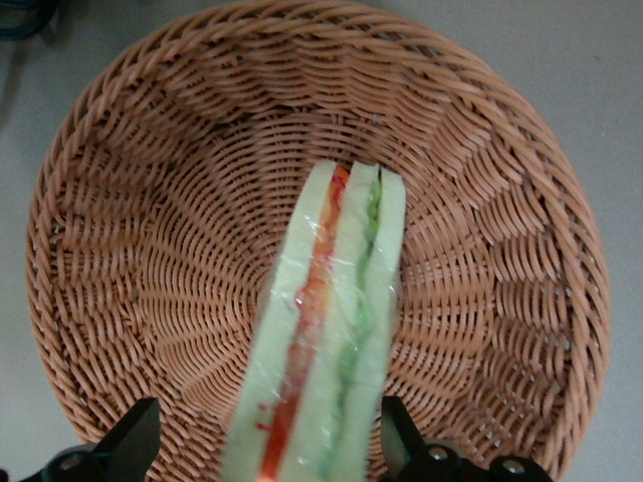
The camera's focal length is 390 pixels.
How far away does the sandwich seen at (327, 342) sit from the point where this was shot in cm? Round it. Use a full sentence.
The sandwich seen at (327, 342) lies at roughly 14 cm from the camera.
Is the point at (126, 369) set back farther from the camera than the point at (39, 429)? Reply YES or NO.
NO
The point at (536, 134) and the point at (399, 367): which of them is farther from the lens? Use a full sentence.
In this photo, of the point at (536, 134) and the point at (399, 367), the more distant one is the point at (399, 367).
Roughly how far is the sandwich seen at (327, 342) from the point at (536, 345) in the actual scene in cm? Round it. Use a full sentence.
In the real scene, the sandwich seen at (327, 342) and the point at (536, 345) are separated by 11 cm, point to point.
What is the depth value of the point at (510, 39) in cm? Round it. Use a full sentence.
The scene depth at the point at (510, 39) is 19 cm.
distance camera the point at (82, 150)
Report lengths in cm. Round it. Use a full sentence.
The range from the camera to the point at (82, 150) is 20 cm.
